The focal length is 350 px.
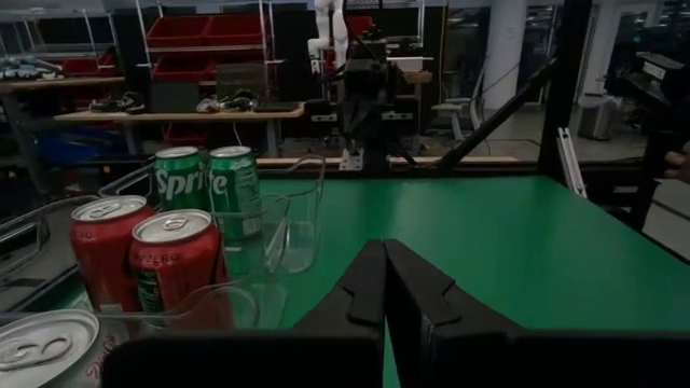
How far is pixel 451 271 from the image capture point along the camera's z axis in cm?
42.3

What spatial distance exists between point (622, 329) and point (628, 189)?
0.53m

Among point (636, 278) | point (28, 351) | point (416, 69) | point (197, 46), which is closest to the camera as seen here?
point (28, 351)

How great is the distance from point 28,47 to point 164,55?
6.066 ft

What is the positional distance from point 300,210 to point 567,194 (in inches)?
19.46

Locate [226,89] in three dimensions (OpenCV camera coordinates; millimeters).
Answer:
(-998, -887, 2879)

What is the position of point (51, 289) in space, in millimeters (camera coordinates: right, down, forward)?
(-332, 104, 387)

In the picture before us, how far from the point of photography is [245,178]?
474 millimetres

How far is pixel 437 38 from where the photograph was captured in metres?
3.55

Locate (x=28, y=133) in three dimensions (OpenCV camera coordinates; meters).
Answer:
(-2.582, -0.519, 2.796)

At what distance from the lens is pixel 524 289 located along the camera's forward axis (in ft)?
1.26

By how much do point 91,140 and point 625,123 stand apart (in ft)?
18.23

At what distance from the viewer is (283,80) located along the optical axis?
3.34 meters

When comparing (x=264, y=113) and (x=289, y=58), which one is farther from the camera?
(x=289, y=58)

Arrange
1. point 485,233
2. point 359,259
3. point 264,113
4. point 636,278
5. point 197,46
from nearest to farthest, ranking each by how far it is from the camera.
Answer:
point 359,259, point 636,278, point 485,233, point 264,113, point 197,46

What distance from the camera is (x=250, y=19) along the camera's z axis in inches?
127.07

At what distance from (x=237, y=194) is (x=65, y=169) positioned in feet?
10.96

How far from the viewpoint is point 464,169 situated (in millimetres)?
764

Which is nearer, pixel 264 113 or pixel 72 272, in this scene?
pixel 72 272

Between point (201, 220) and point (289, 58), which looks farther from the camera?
point (289, 58)

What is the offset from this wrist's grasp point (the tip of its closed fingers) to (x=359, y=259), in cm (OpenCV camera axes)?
(-0.7, -0.3, -2.0)

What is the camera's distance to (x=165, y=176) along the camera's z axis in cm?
46.8

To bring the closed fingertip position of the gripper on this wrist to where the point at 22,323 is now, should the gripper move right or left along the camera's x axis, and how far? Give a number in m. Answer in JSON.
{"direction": "left", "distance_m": 0.170}

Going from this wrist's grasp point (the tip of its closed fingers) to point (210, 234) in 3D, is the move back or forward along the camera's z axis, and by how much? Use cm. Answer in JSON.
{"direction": "forward", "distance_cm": 15.5}

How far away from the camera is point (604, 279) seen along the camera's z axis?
0.40 metres

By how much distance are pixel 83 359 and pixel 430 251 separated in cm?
39.0

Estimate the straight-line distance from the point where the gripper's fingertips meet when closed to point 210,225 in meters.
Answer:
0.20
